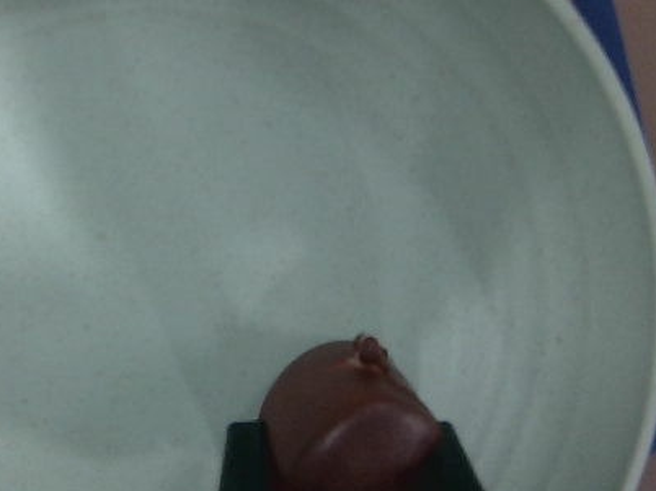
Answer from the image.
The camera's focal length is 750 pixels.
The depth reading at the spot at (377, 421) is 0.14 meters.
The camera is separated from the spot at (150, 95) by 0.14 meters.
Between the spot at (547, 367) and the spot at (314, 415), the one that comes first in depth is the spot at (314, 415).
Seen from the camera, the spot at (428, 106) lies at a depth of 0.16 meters.
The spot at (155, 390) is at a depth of 0.16 meters.
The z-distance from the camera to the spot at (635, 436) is 0.17 meters.
